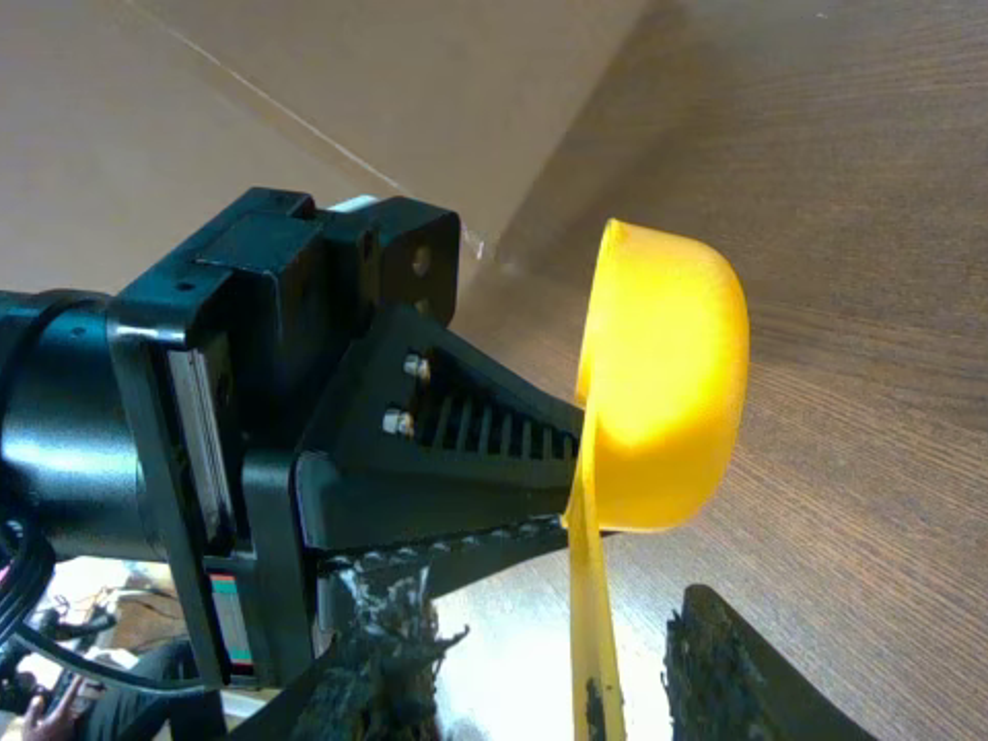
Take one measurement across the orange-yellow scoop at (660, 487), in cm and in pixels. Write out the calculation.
Physical span ≈ 2.8 cm
Edges: (576, 476), (711, 495)
Apparent span = √((711 - 576)² + (495 - 476)²) = 136 px
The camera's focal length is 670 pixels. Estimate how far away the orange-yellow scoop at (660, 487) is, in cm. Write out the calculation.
Distance = focal length · physical span / apparent span = 670 · 2.8 / 136 = 13.8 cm
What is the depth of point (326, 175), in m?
0.760
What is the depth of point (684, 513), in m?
0.138
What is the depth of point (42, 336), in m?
0.131
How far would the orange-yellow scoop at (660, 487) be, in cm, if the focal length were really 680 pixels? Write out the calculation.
Distance = focal length · physical span / apparent span = 680 · 2.8 / 136 = 14.0 cm
